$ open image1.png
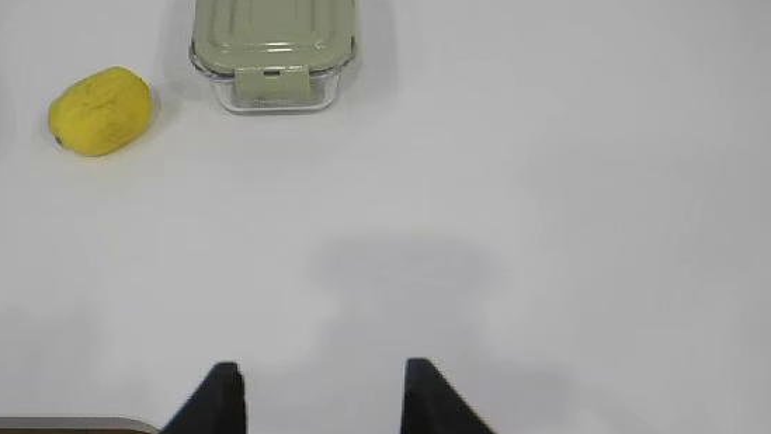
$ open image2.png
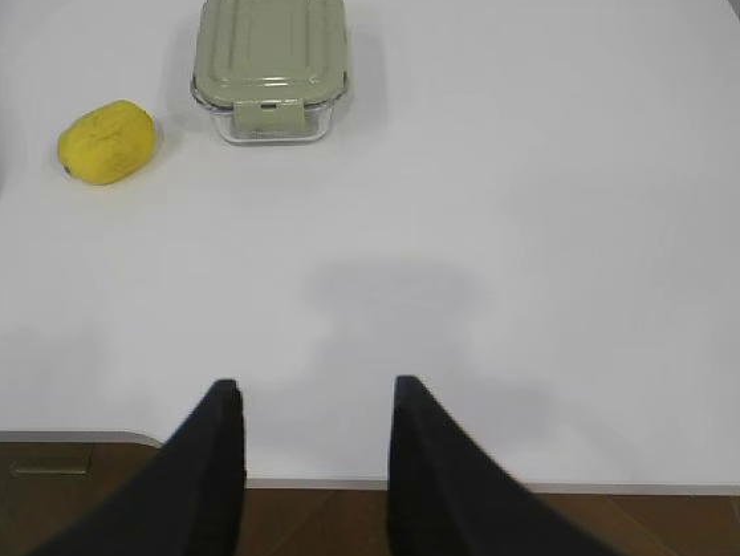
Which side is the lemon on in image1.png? Left
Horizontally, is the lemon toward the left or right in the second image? Left
